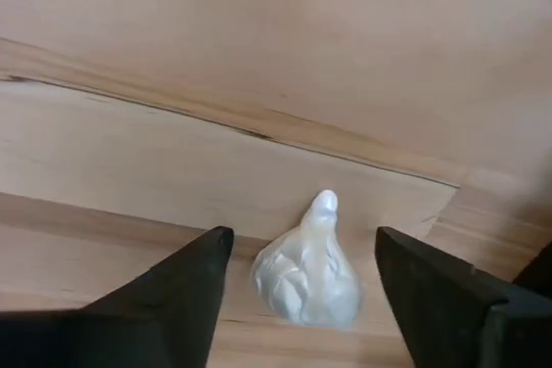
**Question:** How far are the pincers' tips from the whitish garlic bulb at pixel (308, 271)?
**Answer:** 2.3 cm

